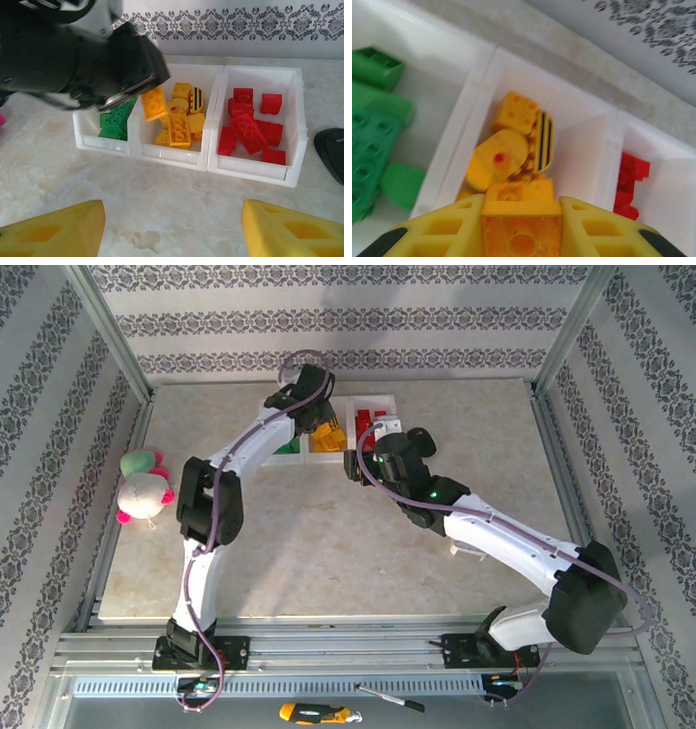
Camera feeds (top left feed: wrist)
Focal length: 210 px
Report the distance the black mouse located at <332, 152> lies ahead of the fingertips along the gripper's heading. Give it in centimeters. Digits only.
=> 18.4
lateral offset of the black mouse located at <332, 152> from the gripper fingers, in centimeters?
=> 22.8 right
